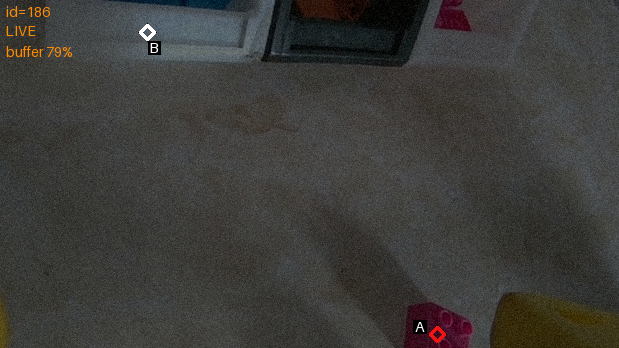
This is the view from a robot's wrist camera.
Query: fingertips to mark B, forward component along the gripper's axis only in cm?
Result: 18.0 cm
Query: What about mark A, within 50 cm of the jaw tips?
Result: yes
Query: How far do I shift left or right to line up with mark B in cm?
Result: 5.3 cm to the left
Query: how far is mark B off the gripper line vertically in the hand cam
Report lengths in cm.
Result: 1.0 cm up
